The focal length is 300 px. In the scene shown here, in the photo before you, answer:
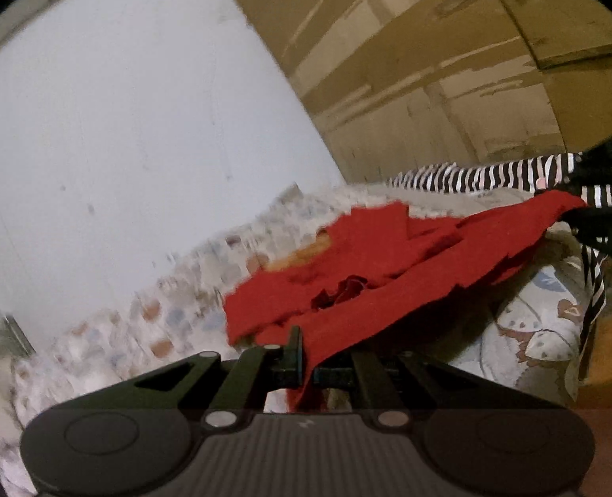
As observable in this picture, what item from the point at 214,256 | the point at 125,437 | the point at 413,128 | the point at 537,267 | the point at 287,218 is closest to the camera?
the point at 125,437

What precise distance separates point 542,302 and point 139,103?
1.82 m

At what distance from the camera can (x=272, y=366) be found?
0.314 feet

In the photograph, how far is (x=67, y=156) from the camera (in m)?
1.19

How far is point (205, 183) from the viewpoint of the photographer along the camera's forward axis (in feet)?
4.91

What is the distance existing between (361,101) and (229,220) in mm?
914

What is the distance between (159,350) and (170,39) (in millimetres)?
1772

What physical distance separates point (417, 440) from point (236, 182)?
1.61m

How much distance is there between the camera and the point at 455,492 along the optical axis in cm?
3.2

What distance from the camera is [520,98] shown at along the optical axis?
23.27 inches

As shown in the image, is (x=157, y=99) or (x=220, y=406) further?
(x=157, y=99)

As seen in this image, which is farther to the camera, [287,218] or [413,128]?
[413,128]

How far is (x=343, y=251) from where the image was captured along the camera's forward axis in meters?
0.54

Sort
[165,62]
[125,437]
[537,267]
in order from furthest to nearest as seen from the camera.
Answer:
[165,62], [537,267], [125,437]

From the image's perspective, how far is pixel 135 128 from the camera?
52.24 inches

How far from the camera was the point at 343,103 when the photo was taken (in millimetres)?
1328

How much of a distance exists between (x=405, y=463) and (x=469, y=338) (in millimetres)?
235

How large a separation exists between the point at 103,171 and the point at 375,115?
1.42 m

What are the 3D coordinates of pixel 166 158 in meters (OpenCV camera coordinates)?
(-0.752, -0.495, 1.407)

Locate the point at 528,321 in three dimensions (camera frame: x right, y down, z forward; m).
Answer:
(0.199, 0.062, 0.201)

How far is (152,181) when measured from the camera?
139.3cm

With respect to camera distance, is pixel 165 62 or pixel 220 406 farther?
pixel 165 62

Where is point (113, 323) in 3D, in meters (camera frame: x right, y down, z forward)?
(-0.527, 0.197, 0.661)
